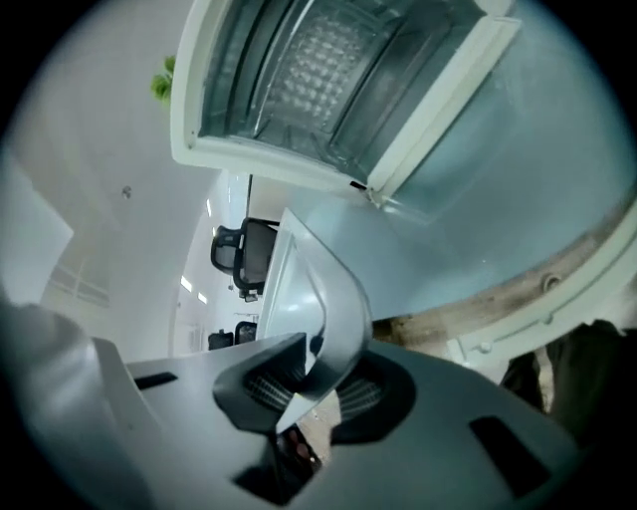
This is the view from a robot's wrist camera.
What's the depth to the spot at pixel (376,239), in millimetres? 205 millimetres
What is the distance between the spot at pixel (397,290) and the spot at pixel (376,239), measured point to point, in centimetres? 7.7 centimetres
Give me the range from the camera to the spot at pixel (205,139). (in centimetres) 10.6 centimetres
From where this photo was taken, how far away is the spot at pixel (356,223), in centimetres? 25.1 centimetres
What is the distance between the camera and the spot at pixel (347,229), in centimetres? 27.4 centimetres
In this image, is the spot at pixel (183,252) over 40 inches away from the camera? yes
